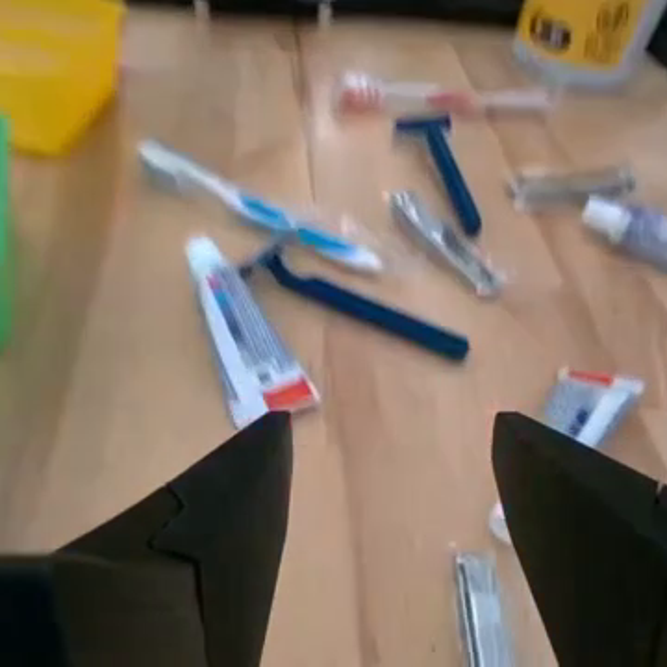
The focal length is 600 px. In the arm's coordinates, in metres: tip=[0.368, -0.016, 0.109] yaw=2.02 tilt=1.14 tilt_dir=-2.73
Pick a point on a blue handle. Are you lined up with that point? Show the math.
Blue handle: at (397, 323)
Where the gripper would land if it went straight down: (344, 659)
Gap right in the picture ≈ 0.024 m
Gap up in the picture ≈ 0.143 m
Picture right, in the arm's axes = (cos(yaw), sin(yaw)) = (cos(2.02), sin(2.02)) = (-0.434, 0.901)
Picture up, in the arm's axes = (-sin(yaw), cos(yaw)) = (-0.901, -0.434)
Move = gap right · picture right + gap up · picture up = 0.024 · (-0.434, 0.901) + 0.143 · (-0.901, -0.434) = (-0.139, -0.040) m
New position = tip + move = (0.368, -0.016) + (-0.139, -0.040) = (0.229, -0.056) m
Distance to move = √((-0.139)² + (-0.040)²) = 0.145 m
Lined up (within 0.02 m)? 0.145 ≥ 0.02, so no
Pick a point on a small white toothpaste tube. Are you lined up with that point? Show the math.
Small white toothpaste tube: at (656, 238)
Where the gripper would land if it went straight down: (344, 659)
Gap right in the picture ≈ 0.174 m
Gap up in the picture ≈ 0.214 m
Picture right, in the arm's axes = (cos(yaw), sin(yaw)) = (cos(2.02), sin(2.02)) = (-0.434, 0.901)
Picture up, in the arm's axes = (-sin(yaw), cos(yaw)) = (-0.901, -0.434)
Move = gap right · picture right + gap up · picture up = 0.174 · (-0.434, 0.901) + 0.214 · (-0.901, -0.434) = (-0.268, 0.064) m
New position = tip + move = (0.368, -0.016) + (-0.268, 0.064) = (0.100, 0.048) m
Distance to move = √((-0.268)² + 0.064²) = 0.276 m
Lined up (within 0.02 m)? 0.276 ≥ 0.02, so no
